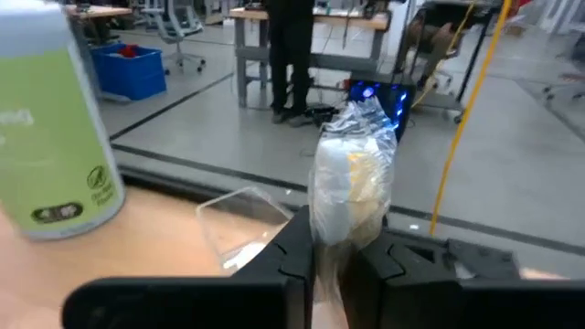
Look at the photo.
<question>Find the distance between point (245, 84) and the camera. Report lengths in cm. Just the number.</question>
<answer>268</answer>
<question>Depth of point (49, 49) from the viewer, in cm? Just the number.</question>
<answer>23</answer>
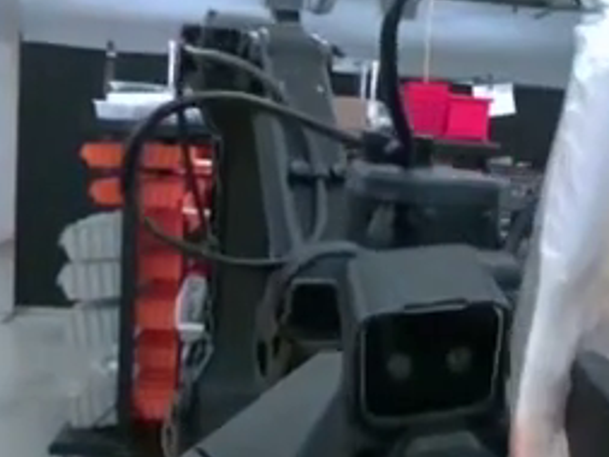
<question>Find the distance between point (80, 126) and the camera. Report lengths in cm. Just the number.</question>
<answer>455</answer>
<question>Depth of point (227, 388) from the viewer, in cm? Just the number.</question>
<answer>55</answer>
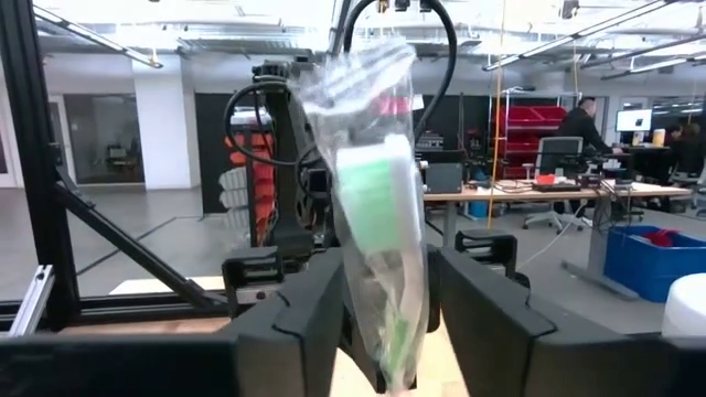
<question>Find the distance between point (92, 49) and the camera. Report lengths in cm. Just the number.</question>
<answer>482</answer>
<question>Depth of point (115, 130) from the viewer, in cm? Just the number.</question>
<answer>506</answer>
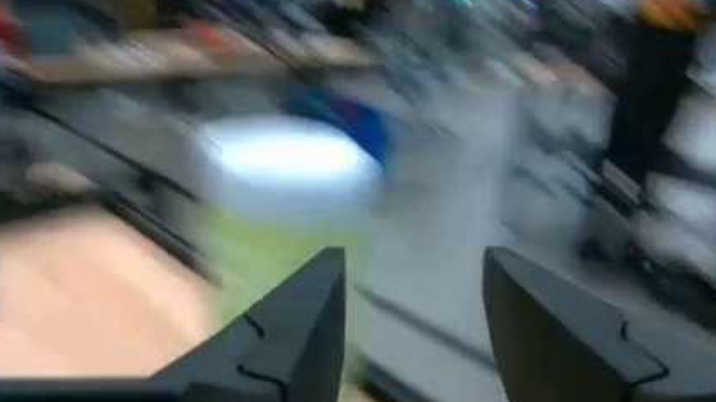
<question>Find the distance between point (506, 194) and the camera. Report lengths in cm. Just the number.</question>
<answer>276</answer>
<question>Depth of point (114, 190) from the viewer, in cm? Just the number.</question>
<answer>74</answer>
